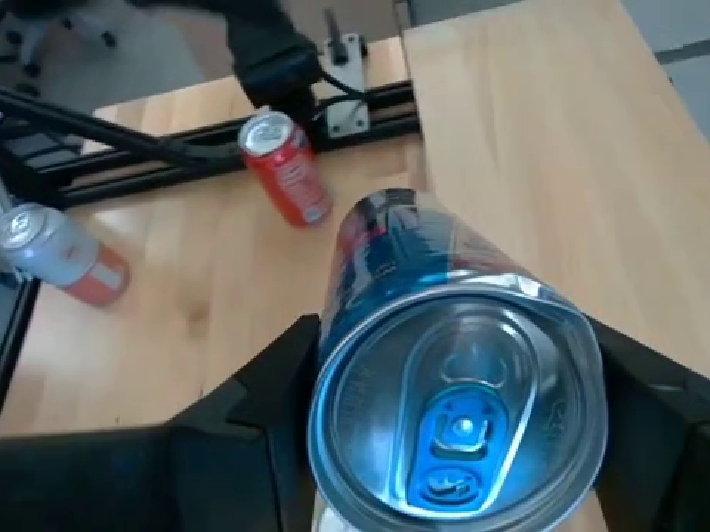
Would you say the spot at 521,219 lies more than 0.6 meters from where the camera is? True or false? false
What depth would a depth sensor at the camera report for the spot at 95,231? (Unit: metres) About 0.649 meters.
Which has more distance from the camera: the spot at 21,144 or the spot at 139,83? The spot at 139,83, by depth.
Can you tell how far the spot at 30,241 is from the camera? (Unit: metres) It's roughly 0.483 meters from the lens.
